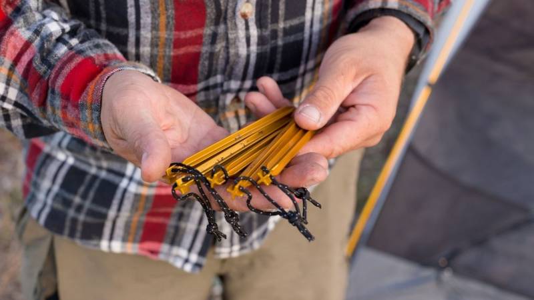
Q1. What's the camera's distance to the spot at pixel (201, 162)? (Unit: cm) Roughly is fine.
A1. 67 cm

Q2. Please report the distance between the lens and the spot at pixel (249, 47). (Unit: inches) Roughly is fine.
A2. 30 in

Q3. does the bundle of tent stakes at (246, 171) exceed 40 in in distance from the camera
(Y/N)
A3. N

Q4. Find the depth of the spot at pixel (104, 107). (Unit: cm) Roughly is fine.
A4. 68 cm

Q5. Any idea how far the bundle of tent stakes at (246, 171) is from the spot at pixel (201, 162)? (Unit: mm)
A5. 38 mm

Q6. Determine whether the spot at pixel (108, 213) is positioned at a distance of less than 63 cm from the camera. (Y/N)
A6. N

